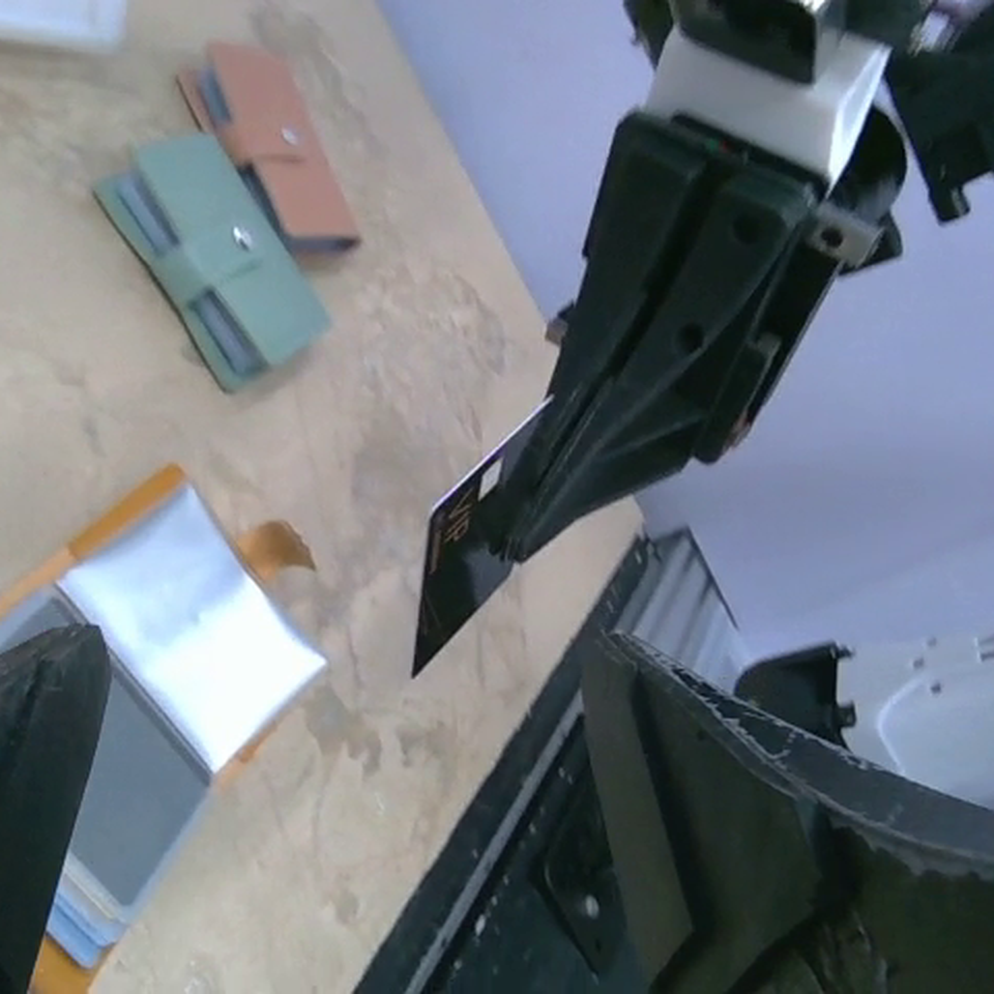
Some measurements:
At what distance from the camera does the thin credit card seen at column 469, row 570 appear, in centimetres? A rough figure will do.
Roughly 27 centimetres.
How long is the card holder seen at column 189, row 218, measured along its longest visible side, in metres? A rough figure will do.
Roughly 0.11 metres.
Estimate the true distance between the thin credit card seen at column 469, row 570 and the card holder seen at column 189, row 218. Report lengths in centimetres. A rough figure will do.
Roughly 21 centimetres.
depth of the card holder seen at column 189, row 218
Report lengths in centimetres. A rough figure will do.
Roughly 38 centimetres.
